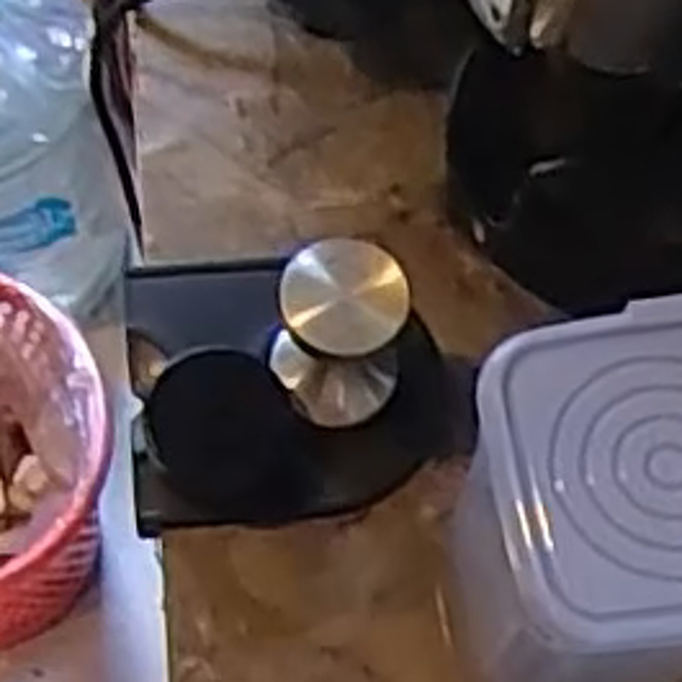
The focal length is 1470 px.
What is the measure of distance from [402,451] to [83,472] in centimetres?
66.2

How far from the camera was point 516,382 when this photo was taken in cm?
46.4

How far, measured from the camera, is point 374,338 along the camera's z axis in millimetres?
578

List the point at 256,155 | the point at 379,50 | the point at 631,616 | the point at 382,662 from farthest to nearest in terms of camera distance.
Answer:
the point at 379,50 → the point at 256,155 → the point at 382,662 → the point at 631,616

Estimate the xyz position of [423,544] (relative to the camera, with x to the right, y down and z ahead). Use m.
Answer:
(0.036, 0.088, 0.634)

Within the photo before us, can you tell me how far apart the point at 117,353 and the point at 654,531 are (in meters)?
1.20

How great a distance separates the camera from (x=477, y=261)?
0.71 meters

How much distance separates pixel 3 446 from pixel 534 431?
1.10m

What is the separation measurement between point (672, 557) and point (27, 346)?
38.15 inches

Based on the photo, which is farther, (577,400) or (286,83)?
(286,83)

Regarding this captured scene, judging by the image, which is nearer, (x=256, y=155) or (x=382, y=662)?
(x=382, y=662)

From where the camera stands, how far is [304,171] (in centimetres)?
70.8

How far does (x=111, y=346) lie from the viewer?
1.61 meters

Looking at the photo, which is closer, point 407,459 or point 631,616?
point 631,616

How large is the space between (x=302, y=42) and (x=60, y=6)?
72.6 cm

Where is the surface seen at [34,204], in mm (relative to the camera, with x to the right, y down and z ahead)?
(-288, -128, 1377)

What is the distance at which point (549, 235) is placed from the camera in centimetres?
65.1

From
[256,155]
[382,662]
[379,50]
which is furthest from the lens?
[379,50]

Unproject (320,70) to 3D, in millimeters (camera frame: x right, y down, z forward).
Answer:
(-10, -132, 729)

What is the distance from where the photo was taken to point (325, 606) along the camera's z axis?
0.62 metres

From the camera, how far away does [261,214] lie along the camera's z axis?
2.311ft

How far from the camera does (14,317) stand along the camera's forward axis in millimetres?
1328

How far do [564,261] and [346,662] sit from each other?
0.661ft
